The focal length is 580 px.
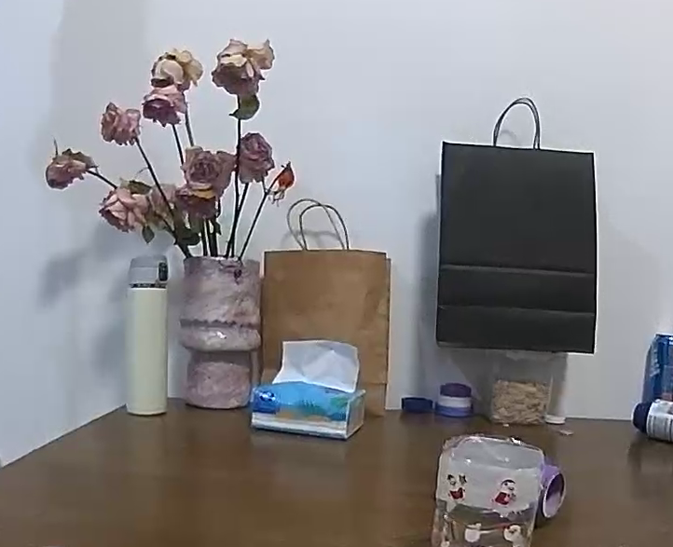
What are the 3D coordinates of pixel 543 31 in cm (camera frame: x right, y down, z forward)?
(39.1, -48.3, 99.3)

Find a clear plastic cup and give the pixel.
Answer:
[484,518]

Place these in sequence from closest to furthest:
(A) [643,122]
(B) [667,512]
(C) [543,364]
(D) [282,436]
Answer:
(B) [667,512] → (D) [282,436] → (C) [543,364] → (A) [643,122]

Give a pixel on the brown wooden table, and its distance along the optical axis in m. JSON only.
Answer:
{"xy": [240, 540], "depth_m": 0.380}

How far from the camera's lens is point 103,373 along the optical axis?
98.5 centimetres

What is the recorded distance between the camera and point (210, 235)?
2.872 feet

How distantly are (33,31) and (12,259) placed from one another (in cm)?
49.3

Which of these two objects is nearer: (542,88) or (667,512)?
(667,512)

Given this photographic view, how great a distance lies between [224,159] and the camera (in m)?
0.801

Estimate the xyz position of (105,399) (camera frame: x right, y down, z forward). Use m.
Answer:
(-0.427, 0.220, 0.983)

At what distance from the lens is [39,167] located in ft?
3.300

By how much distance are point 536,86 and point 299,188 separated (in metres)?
0.477

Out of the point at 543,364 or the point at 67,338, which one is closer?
the point at 543,364

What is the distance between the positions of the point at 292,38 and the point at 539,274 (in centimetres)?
60.2

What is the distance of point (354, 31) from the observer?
100.1 centimetres

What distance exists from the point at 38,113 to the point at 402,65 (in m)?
0.701

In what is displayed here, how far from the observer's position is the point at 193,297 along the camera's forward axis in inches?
34.34

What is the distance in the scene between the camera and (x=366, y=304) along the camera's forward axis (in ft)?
3.027

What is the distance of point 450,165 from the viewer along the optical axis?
0.879m
